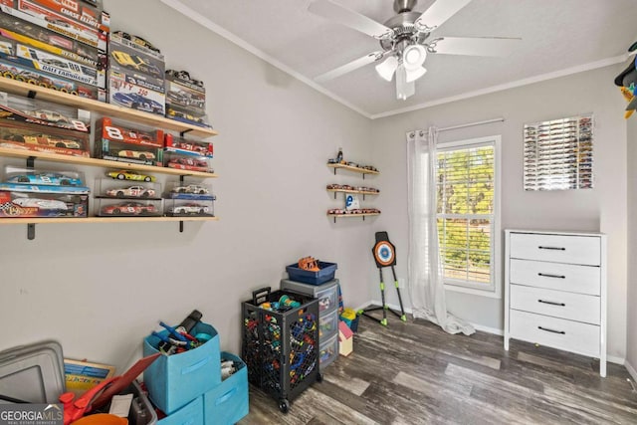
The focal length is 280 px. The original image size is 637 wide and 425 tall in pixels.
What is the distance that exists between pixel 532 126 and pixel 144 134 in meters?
3.24

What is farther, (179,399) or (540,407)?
(540,407)

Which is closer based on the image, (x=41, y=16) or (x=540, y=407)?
(x=41, y=16)

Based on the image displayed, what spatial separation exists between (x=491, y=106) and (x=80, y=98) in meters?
3.34

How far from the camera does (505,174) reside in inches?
110

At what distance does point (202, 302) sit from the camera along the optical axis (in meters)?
1.87

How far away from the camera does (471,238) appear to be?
9.93 ft

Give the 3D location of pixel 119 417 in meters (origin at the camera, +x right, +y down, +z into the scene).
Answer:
(-0.83, 0.85, 1.15)

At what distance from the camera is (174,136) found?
5.49 ft

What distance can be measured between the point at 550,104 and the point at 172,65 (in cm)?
319

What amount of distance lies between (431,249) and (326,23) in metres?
2.45

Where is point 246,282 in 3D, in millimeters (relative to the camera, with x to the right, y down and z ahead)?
(-559, 540, 2145)

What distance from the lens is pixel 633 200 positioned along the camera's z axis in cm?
217

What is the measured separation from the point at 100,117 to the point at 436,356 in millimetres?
2969

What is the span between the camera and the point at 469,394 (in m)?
1.94

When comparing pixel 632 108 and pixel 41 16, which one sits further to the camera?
pixel 632 108

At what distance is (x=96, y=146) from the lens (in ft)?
4.56

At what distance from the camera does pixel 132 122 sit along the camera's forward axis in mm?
1523

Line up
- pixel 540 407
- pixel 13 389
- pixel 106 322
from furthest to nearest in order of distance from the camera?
pixel 540 407 → pixel 106 322 → pixel 13 389

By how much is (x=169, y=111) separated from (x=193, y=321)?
1.27 metres

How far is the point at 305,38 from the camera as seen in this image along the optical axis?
6.68 feet

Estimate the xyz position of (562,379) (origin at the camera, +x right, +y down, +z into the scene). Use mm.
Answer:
(1856, 1270, 2102)

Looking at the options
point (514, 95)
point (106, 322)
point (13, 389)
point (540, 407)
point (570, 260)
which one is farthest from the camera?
point (514, 95)
